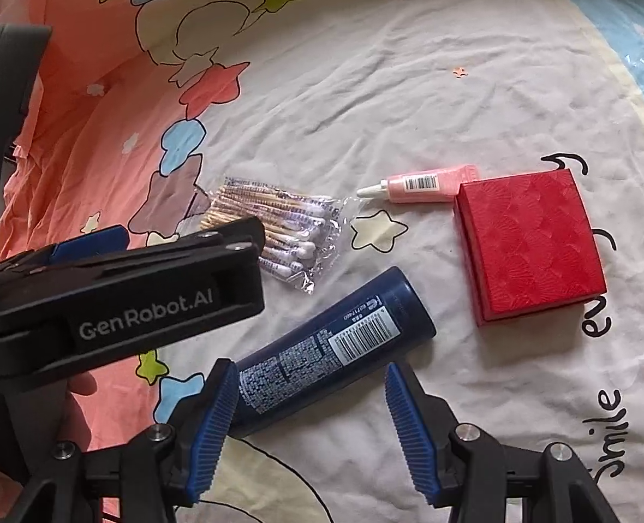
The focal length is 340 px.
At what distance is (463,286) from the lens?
0.174m

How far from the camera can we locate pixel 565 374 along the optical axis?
141mm

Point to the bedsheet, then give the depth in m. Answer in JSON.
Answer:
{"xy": [418, 72], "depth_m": 0.220}

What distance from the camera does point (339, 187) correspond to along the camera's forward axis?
0.708 feet

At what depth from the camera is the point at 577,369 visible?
13.9cm

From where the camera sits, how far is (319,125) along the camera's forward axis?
23.5cm

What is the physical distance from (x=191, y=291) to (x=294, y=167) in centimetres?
17.5

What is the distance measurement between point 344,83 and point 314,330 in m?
0.189

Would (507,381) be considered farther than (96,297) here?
Yes

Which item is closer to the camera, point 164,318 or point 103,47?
point 164,318

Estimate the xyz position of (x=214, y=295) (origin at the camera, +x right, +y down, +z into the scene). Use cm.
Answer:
(-2.6, 0.8, 7.9)

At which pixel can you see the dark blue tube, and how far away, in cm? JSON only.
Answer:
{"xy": [334, 345], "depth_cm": 16.0}

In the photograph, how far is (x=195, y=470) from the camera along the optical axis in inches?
2.62

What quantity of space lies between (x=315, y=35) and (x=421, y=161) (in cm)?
17.8

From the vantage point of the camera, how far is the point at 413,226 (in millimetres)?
193

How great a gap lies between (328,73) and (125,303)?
0.821ft

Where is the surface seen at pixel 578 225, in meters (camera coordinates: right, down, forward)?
(0.128, -0.020, 0.131)

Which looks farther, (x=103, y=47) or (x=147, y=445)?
(x=103, y=47)

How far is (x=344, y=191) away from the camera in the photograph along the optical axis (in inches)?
8.42
